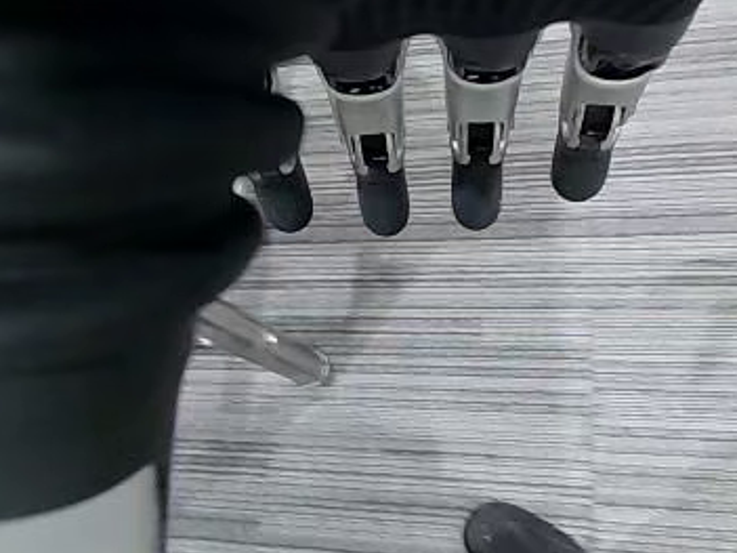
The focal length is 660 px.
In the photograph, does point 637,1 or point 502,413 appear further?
point 502,413

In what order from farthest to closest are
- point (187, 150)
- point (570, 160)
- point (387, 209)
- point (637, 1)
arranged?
1. point (387, 209)
2. point (570, 160)
3. point (637, 1)
4. point (187, 150)

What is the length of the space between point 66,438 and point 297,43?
0.145ft

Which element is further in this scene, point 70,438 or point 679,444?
point 679,444

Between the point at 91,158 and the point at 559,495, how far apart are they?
0.59 metres

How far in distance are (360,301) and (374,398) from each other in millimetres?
101

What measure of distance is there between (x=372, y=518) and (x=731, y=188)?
46.4 cm

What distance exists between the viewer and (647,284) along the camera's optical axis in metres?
0.61

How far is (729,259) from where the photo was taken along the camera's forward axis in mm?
595

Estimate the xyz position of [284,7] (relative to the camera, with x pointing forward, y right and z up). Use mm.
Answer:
(58, -7, 23)

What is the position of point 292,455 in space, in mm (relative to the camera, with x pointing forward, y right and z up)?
(647, -74, -177)

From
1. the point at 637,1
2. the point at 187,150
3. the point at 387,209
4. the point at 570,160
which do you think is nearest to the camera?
the point at 187,150

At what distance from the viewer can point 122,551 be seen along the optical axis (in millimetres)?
79

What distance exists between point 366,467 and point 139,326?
0.59m

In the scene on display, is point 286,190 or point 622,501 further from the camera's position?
point 622,501

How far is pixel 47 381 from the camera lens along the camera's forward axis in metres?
0.06

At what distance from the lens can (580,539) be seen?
0.56 meters

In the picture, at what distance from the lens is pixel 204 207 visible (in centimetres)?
6.3

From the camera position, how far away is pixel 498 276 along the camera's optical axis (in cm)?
64.5

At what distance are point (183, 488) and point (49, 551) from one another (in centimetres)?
64.0

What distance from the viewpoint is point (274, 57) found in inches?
2.43

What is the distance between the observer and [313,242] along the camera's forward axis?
2.331 feet

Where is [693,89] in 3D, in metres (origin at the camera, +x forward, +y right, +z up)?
(0.652, 0.327, 0.188)
